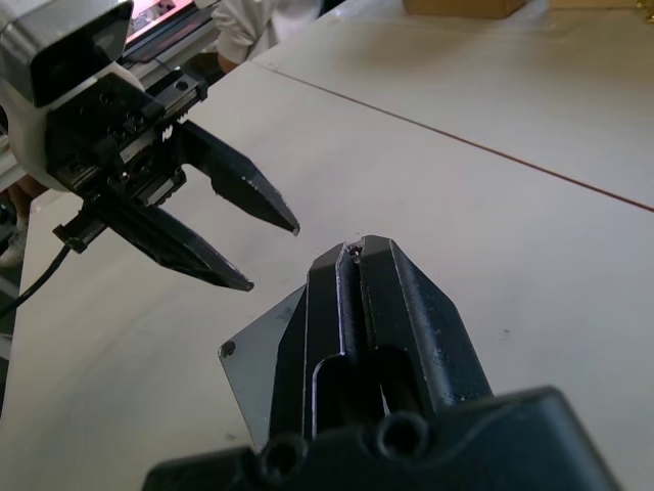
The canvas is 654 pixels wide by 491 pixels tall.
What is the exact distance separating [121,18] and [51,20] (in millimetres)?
25

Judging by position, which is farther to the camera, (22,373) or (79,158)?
(22,373)

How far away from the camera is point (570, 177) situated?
256 millimetres

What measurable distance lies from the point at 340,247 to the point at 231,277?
107 mm

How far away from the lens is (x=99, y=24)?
13.1 centimetres

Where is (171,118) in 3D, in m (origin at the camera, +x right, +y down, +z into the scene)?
(-0.073, -0.058, 0.186)

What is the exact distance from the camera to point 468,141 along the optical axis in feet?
1.049

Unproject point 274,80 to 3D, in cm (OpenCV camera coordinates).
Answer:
(-7.9, -24.5, 60.4)

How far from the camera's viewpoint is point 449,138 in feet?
1.087

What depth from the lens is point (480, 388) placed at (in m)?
0.062

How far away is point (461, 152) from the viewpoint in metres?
0.313

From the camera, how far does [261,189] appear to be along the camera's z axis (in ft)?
0.649

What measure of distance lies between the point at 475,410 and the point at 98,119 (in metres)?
0.179

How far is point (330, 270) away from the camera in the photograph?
79 mm

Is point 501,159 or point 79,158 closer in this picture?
point 79,158

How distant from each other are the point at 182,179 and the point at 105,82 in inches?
2.21

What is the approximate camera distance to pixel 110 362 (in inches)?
12.87

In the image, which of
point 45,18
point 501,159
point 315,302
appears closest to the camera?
point 315,302

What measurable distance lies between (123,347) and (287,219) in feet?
0.733

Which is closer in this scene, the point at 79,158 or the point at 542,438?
the point at 542,438

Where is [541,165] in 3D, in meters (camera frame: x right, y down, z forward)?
(0.148, -0.053, 0.273)

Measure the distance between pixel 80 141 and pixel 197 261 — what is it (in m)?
0.068

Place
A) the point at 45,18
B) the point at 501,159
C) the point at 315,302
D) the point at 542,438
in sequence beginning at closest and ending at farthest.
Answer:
the point at 542,438
the point at 315,302
the point at 45,18
the point at 501,159
